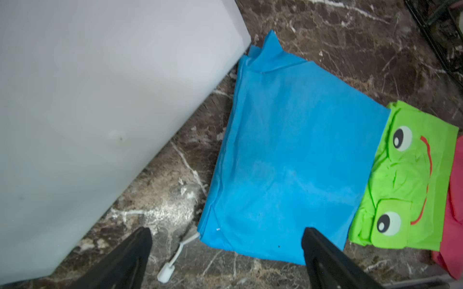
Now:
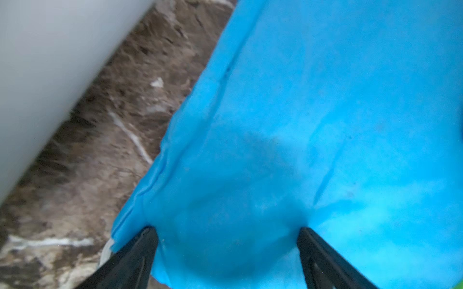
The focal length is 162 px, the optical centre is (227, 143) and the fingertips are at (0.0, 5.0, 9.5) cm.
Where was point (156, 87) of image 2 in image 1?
[193, 130]
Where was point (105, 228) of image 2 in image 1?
[162, 203]
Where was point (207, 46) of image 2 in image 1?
[216, 112]
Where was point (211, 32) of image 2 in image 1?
[218, 106]
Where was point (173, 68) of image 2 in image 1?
[201, 121]
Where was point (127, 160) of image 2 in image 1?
[177, 165]
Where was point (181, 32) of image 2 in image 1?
[205, 106]
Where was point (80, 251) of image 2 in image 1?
[147, 217]
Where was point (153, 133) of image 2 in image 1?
[190, 152]
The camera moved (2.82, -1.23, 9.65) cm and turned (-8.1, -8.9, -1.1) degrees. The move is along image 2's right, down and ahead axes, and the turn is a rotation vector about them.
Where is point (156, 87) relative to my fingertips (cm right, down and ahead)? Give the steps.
In image 1: (193, 130)
Lens distortion: small
With the camera's turn undone = (193, 130) rotated by (8.1, 8.9, 1.1) degrees = (219, 107)
Disparity in x = 219 - 156 = 63 px
Pixels from centre = 219 - 227 = -8 px
Depth = (focal length * move right - pixels from centre * move ahead) / disparity = (162 * 2.82 - (-8) * 9.65) / 63 = (456.84 - (-77.2)) / 63 = 534.04 / 63 = 8.5 cm
Right of the camera = (x - centre x) * depth / focal length = (156 - 227) * 8.5 / 162 = -3.7 cm
Down from the camera = (y - centre y) * depth / focal length = (87 - 143) * 8.5 / 162 = -2.9 cm
Offset = (right, down, depth) - fingertips = (-3.7, -2.9, 8.5) - (0.0, 5.0, 9.5) = (-3.7, -7.9, -1.0) cm
Would closing now pinch that exact spot? no
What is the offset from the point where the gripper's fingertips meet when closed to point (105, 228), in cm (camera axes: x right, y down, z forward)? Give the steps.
In image 1: (162, 203)
Lens distortion: small
With the camera's turn undone = (162, 203) rotated by (8.1, 8.9, 1.1) degrees = (191, 175)
Disparity in x = 191 - 105 = 86 px
Pixels from centre = 191 - 227 = -36 px
Depth = (focal length * move right - pixels from centre * move ahead) / disparity = (162 * 2.82 - (-36) * 9.65) / 86 = (456.84 - (-347.4)) / 86 = 804.24 / 86 = 9.4 cm
Right of the camera: about -7.0 cm
Down from the camera: about 4.6 cm
Offset = (right, down, depth) - fingertips = (-7.0, 4.6, 9.4) - (0.0, 5.0, 9.5) = (-7.0, -0.4, -0.1) cm
Would closing now pinch that exact spot? no
